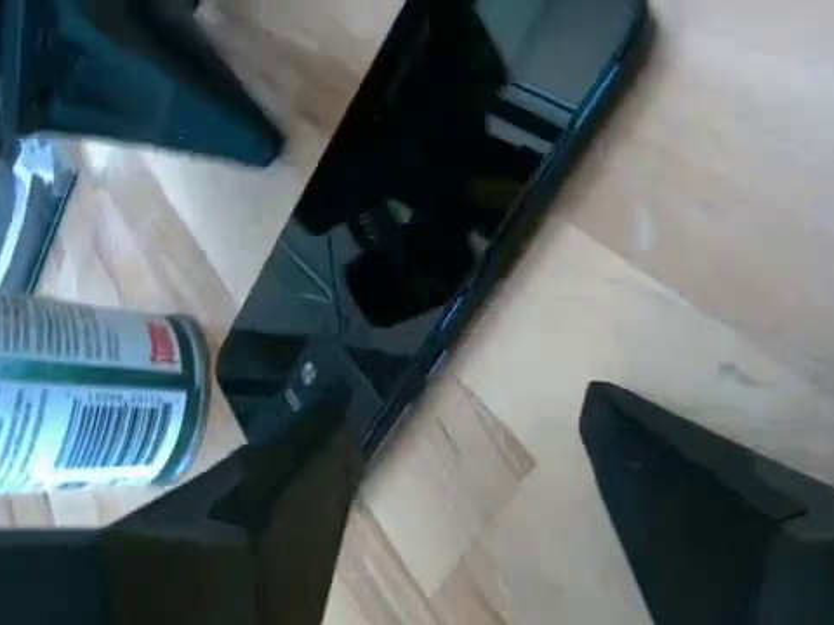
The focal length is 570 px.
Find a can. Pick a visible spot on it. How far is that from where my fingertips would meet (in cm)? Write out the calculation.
Where the fingertips would meet: at (481, 412), depth ≈ 10.9 cm
Can: at (40, 393), depth ≈ 16.7 cm
Forward = object depth − fingertip depth = 16.7 − 10.9 = 5.8 cm
Right of the fingertips ≈ -12.5 cm
Down from the fingertips ≈ 0.4 cm
Straight-line distance = √(forward² + right² + down²) = √(5.8² + (-12.5)² + 0.4²) = 13.8 cm
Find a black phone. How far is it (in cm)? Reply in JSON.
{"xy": [501, 75], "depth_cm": 13.0}
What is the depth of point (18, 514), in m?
0.336
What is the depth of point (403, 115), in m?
0.150
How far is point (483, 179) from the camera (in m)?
0.129
